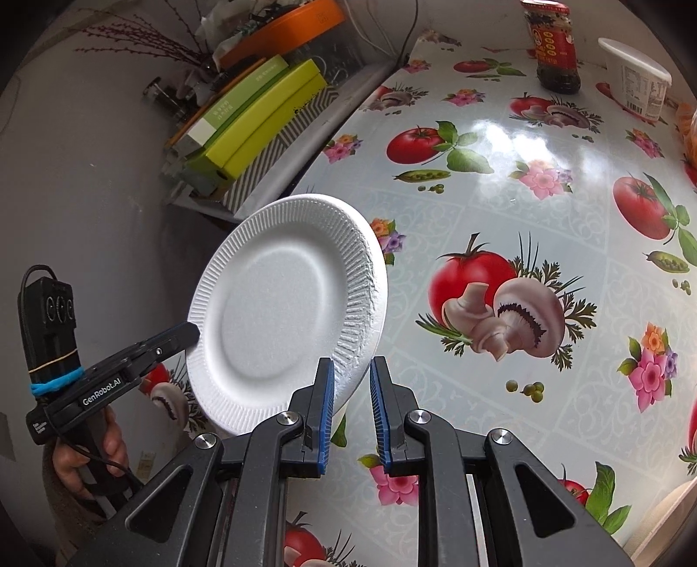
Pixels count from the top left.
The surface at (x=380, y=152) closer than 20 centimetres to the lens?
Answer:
No.
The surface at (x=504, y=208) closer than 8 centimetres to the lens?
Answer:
No.
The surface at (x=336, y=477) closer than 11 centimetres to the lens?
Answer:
No.
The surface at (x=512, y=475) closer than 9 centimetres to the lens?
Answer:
Yes.
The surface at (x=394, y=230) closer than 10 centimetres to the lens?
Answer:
No.
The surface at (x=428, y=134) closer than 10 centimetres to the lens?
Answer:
No.
